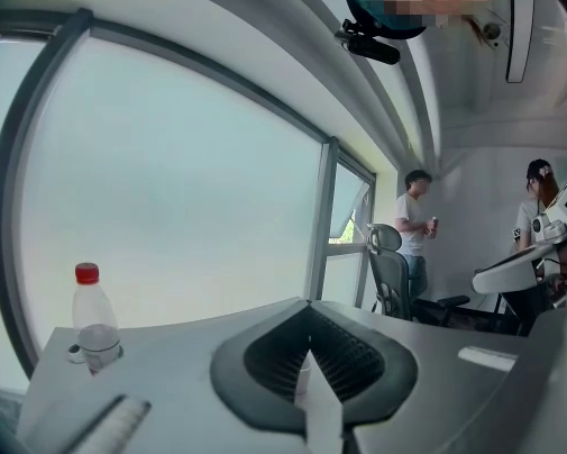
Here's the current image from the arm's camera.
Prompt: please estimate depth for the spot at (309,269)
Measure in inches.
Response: 49.8 inches

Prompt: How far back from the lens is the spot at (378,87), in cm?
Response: 79.3 centimetres

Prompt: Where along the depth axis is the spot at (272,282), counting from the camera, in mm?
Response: 1049 millimetres

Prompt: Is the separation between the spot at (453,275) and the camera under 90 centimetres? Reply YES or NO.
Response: NO

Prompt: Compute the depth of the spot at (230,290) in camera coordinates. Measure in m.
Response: 0.866 metres

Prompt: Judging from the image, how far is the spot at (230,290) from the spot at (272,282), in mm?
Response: 277 millimetres

